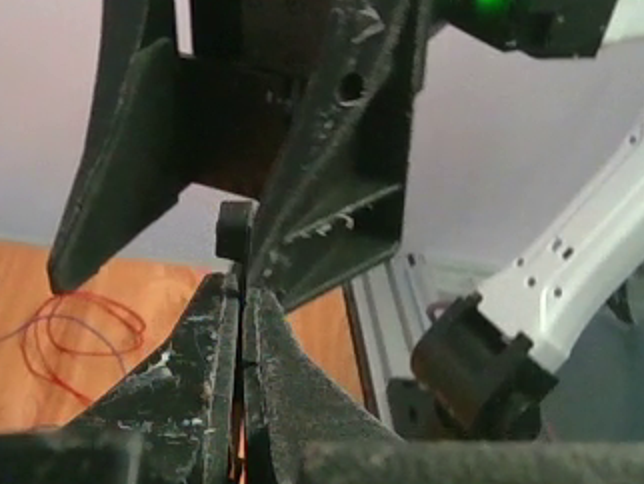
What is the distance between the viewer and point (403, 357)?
73.8cm

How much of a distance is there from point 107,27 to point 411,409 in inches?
19.43

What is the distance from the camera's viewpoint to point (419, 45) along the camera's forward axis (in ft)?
0.727

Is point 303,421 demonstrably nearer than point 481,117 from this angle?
Yes

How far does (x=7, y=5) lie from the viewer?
2.256 ft

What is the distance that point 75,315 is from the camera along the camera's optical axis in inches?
26.64

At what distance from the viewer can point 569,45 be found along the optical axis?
346 mm

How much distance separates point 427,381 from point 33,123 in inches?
18.28

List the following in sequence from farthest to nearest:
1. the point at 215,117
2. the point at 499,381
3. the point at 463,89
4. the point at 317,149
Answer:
the point at 463,89 → the point at 499,381 → the point at 215,117 → the point at 317,149

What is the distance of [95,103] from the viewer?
0.782ft

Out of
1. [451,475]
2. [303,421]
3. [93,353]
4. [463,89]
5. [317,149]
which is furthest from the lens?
[463,89]

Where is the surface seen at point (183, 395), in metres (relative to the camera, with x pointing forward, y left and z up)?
(0.090, 0.016, -0.018)

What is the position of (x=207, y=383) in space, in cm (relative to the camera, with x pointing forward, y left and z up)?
(9.4, 1.4, -1.7)

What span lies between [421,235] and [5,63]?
0.472 m

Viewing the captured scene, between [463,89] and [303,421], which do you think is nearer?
[303,421]

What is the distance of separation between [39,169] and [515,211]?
509mm

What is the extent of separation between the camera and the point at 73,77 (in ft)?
2.400

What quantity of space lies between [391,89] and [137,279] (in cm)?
55.7

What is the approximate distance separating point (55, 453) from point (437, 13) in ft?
1.011

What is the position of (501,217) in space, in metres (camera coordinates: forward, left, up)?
(0.874, -0.192, 0.028)

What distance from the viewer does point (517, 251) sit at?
90.1cm

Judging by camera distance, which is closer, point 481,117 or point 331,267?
point 331,267

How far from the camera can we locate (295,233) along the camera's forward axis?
0.217 meters
